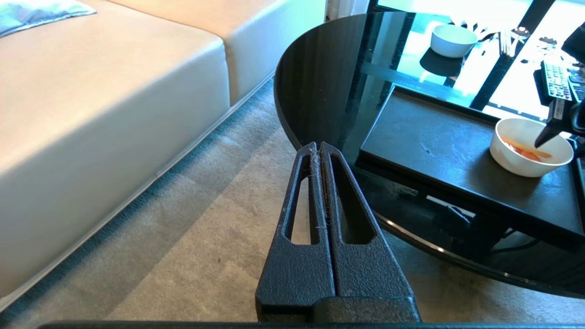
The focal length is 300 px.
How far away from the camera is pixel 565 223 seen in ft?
1.509

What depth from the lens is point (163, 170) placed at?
90.0 cm

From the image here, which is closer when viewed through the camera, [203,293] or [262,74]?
[203,293]

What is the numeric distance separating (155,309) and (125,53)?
65.9 cm

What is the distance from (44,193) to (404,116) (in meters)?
0.730

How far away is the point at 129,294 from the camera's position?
77.6 cm

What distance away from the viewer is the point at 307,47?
2.647 ft

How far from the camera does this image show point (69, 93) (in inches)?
25.22

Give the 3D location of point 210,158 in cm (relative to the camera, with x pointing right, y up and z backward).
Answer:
(-30.4, 5.1, -111.8)

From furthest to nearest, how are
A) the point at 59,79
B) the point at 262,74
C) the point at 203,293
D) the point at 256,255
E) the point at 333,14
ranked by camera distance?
the point at 333,14
the point at 262,74
the point at 256,255
the point at 203,293
the point at 59,79

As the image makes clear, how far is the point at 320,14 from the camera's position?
1.507m

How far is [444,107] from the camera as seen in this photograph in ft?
2.121

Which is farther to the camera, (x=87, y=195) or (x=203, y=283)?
(x=203, y=283)

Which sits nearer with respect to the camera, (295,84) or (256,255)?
(295,84)

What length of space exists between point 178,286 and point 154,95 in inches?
19.50

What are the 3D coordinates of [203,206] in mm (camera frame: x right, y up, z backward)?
(-288, -110, -976)

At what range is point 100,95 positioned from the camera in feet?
2.124

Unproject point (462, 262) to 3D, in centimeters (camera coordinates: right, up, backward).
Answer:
(23.3, -12.3, -41.2)

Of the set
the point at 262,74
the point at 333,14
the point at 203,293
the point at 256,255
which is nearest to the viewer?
the point at 203,293

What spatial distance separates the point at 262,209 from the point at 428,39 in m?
0.727

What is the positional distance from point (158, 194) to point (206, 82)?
0.402 metres

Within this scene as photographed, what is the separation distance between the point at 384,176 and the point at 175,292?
619mm

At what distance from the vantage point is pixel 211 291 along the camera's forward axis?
2.606 ft
